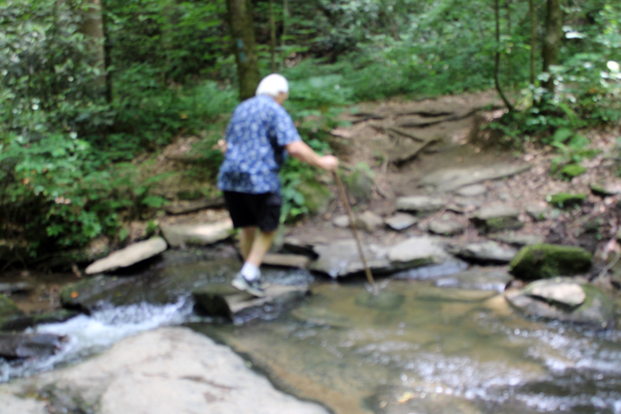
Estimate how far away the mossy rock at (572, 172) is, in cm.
571.1
